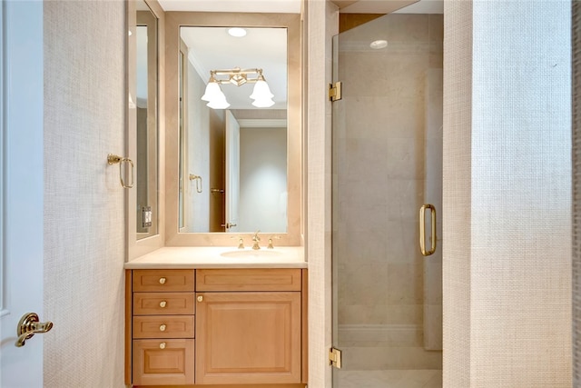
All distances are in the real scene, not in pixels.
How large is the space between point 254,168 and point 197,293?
1.00 metres

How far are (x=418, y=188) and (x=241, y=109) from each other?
1434 millimetres

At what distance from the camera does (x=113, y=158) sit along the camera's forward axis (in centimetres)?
183

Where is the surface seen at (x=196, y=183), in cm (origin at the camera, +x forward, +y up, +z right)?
(266, 8, -70)

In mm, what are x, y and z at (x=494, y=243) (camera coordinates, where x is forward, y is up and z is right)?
(1282, -175, 726)

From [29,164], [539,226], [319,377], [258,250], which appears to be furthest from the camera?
[258,250]

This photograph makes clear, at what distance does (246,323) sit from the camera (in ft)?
6.66

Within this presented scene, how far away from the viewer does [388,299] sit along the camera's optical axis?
1906 millimetres

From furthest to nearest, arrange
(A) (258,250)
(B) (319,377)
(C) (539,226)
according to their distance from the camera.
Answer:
1. (A) (258,250)
2. (B) (319,377)
3. (C) (539,226)

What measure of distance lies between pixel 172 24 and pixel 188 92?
1.62 feet

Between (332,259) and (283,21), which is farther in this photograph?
(283,21)

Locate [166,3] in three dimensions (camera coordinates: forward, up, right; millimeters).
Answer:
(2531, 1340, -871)

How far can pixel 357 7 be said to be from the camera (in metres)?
1.93

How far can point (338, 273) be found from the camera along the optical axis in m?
1.93

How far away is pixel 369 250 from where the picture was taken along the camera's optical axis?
1924 mm

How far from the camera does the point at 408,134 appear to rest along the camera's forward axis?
182 cm

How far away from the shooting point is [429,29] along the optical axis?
5.55 feet

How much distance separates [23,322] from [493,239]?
1414 mm

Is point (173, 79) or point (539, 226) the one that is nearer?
point (539, 226)

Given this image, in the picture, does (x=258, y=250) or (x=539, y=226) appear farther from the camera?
(x=258, y=250)

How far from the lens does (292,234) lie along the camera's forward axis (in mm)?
2645

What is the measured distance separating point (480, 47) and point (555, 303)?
95cm

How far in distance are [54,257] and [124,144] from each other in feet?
2.77
